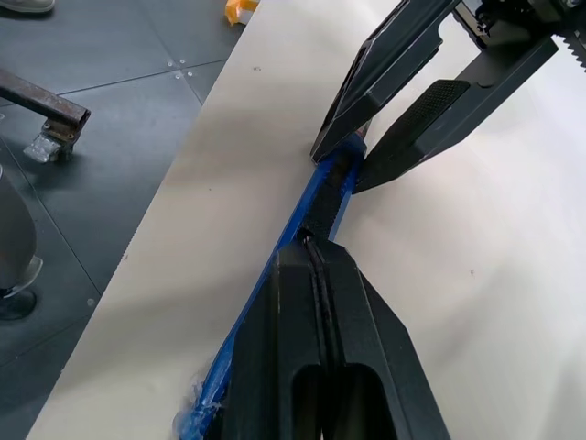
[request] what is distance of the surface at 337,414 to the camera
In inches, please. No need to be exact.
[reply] about 2 in
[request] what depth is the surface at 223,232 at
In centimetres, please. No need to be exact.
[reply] about 10 cm
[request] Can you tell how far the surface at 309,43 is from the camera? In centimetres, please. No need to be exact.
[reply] about 15 cm
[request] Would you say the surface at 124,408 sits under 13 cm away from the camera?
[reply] yes
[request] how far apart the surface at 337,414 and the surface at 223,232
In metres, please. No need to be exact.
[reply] about 0.06 m
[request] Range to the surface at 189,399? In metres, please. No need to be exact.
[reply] about 0.08 m
